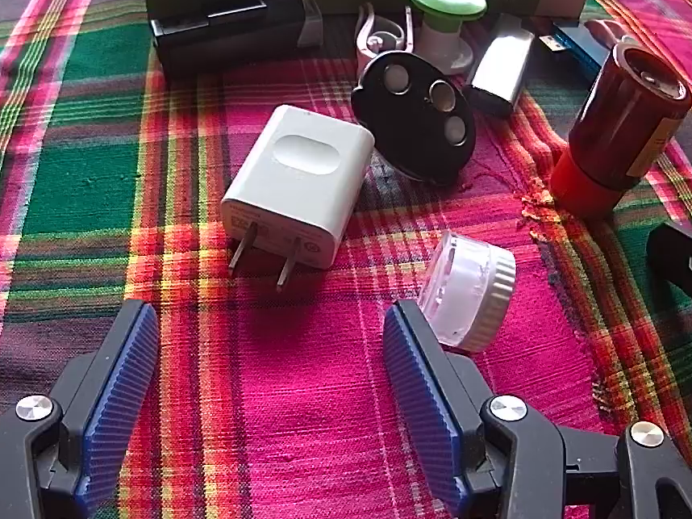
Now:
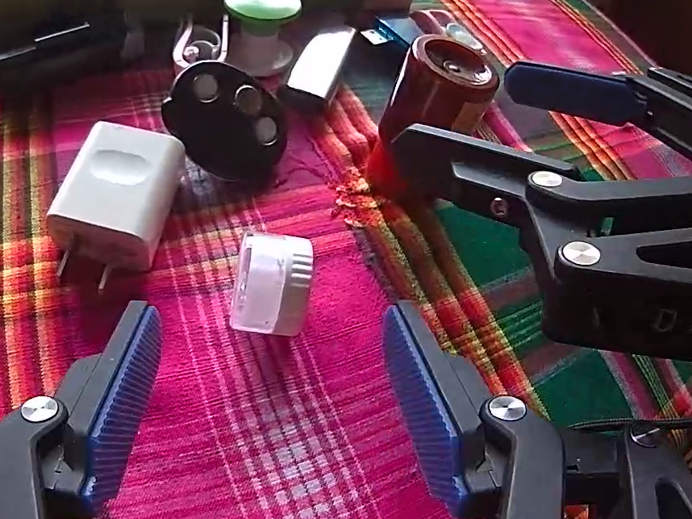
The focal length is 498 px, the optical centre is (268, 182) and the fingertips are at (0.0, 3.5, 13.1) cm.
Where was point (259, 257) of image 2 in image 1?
[462, 260]
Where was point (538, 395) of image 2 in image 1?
out of view
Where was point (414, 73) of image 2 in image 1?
[611, 82]
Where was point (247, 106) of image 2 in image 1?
[440, 102]
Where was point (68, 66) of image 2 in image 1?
[241, 47]
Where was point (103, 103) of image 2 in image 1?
[279, 88]
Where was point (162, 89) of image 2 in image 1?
[342, 78]
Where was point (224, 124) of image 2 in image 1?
[413, 120]
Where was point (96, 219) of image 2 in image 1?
[280, 207]
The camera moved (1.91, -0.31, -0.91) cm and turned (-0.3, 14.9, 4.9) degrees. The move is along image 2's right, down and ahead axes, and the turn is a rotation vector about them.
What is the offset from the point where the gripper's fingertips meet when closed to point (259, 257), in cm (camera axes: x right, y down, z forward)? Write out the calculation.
Match in image 1: (462, 260)
Lens distortion: too large to triangulate
Depth: about 12.5 cm
Right of the camera = (x - centre x) * depth / focal length = (259 - 268) * 12.5 / 498 = -0.2 cm
Down from the camera = (y - centre y) * depth / focal length = (257 - 182) * 12.5 / 498 = 1.9 cm
Offset = (right, down, depth) - fingertips = (-0.2, 1.9, 12.5) - (0.0, 3.5, 13.1) = (-0.2, -1.6, -0.6) cm
Would closing now pinch that exact spot? maybe
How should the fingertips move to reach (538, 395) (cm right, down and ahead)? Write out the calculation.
Match in image 1: out of view, so can't triangulate
Depth: about 13.3 cm
Right of the camera: about 8.7 cm
Down from the camera: about 6.9 cm
Offset = (right, down, depth) - fingertips = (8.7, 6.9, 13.3) - (0.0, 3.5, 13.1) = (8.7, 3.4, 0.2) cm
Would closing now pinch that exact spot? no
